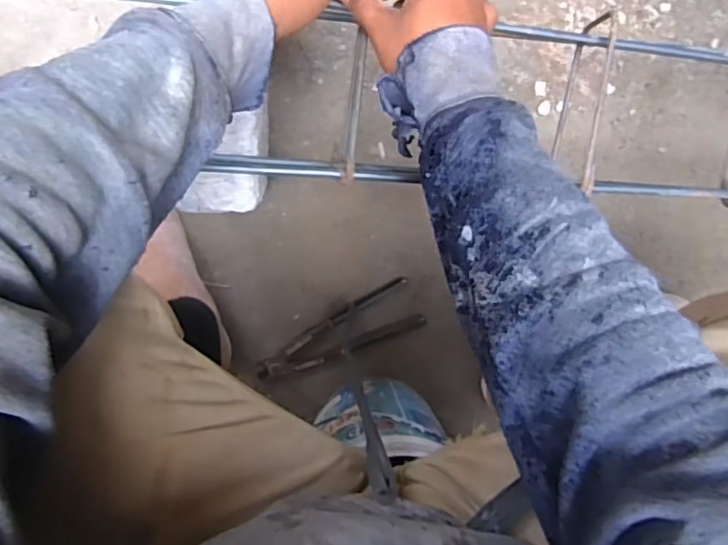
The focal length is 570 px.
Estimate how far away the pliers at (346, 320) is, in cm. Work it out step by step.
Opposite edges: (274, 380), (412, 314)
Actual span parallel to the image plane ~ 19.5 cm
Apparent span = sqrt((412 - 274)**2 + (380 - 314)**2) = 153 px
Distance from the camera = focal length * actual span / apparent span = 570 * 19.5 / 153 = 72.6 cm
